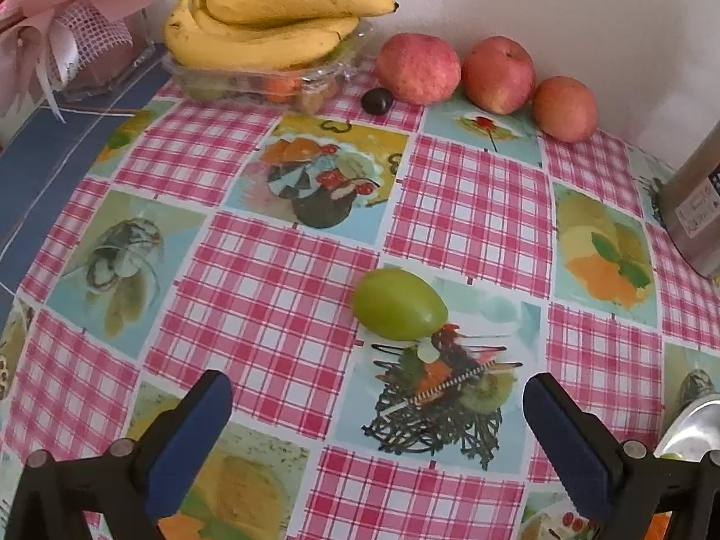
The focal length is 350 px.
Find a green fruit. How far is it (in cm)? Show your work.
Position in the image: (392, 300)
Edge pixels: (365, 274), (427, 336)
Span in pixels = sqrt((427 - 365)**2 + (336 - 274)**2) = 88 px
Actual span ~ 4.8 cm
Distance from the camera = focal length * actual span / span in pixels = 350 * 4.8 / 88 = 19.1 cm
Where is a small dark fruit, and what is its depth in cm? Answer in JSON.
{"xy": [379, 98], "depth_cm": 28.0}
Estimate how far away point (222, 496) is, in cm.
15.2
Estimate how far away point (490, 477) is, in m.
0.170
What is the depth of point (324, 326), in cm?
20.5
